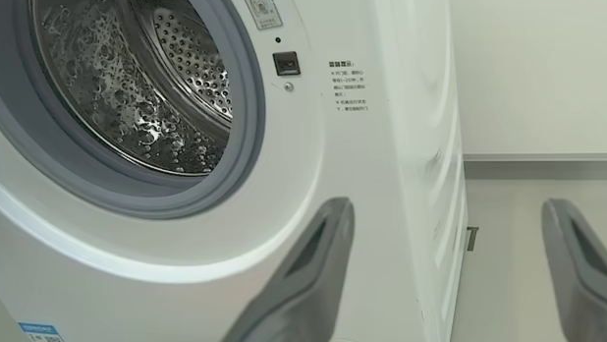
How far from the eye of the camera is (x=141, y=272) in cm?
65.5

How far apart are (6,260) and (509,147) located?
37.71 inches

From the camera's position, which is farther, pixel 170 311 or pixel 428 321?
pixel 170 311

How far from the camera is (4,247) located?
715 millimetres

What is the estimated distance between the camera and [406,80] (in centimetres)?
48.9

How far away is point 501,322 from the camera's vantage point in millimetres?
742

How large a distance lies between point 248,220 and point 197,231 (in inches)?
2.78

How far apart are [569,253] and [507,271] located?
0.844m

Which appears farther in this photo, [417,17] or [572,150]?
[572,150]

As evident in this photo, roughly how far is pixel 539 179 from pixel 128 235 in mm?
926

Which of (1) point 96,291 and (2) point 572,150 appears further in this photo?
(2) point 572,150

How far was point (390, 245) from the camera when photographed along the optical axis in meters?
0.506

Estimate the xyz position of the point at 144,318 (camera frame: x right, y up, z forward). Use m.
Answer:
(-0.207, -0.197, 0.691)

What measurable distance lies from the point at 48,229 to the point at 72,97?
0.561ft

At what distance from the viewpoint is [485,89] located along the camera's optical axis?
1.056 metres

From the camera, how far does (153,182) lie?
67.9 cm

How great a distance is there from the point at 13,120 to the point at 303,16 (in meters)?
0.382

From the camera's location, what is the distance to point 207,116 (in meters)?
0.885

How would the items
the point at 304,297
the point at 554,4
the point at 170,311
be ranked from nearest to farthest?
the point at 304,297
the point at 170,311
the point at 554,4

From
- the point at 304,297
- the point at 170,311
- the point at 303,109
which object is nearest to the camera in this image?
the point at 304,297

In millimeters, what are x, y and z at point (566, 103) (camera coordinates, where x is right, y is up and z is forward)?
(580, 159, 999)

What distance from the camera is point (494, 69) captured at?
3.381 feet

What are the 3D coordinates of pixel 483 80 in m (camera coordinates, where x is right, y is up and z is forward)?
(0.398, 0.211, 1.051)
